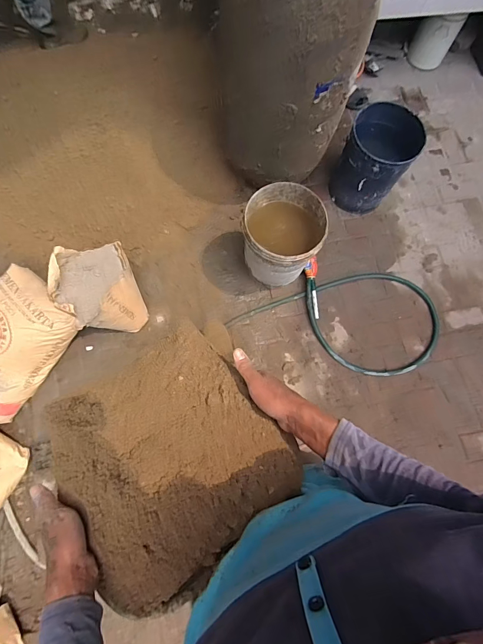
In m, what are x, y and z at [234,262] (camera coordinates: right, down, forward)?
(-0.035, -0.283, 1.635)

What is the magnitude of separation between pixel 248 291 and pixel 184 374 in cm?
110.5

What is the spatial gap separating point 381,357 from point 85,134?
5.380ft

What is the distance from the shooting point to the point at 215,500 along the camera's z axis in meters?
0.46

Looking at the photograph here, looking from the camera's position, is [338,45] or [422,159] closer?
[338,45]

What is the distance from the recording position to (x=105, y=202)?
62.75 inches

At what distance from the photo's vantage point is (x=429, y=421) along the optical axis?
4.983ft

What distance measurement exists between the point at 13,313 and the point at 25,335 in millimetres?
93

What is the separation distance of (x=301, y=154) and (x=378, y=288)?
0.71 m

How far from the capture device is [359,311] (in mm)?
1622

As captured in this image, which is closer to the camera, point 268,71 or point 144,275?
point 268,71

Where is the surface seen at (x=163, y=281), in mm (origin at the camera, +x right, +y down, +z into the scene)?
(-371, -192, 1625)

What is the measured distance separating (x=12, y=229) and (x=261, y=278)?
124.0 centimetres

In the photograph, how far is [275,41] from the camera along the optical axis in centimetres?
100.9

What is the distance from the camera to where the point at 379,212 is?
180.0 centimetres

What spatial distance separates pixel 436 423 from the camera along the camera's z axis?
1519mm

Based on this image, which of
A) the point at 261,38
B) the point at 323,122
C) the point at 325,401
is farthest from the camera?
the point at 325,401

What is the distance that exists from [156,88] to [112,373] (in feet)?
4.83

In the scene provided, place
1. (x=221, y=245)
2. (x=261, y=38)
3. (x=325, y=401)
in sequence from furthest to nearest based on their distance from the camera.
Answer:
(x=221, y=245) > (x=325, y=401) > (x=261, y=38)

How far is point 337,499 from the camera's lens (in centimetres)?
39.3

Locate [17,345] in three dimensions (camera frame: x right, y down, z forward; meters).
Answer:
(-0.856, 0.089, 1.309)

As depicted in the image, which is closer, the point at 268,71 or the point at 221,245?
the point at 268,71

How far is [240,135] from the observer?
1411mm
